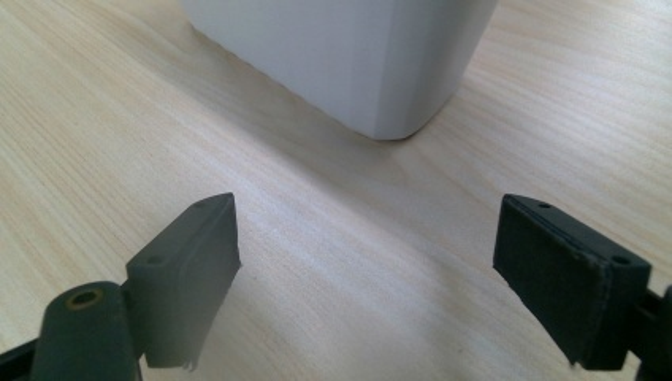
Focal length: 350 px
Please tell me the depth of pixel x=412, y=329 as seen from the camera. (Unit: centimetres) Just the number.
11.4
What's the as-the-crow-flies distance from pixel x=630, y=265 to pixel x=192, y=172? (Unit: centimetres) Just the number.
13.9
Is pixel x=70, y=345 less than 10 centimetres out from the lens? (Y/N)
Y
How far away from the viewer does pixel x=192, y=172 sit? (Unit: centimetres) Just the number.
14.1
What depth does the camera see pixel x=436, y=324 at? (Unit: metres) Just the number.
0.115
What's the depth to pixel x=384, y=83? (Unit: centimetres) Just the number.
11.5
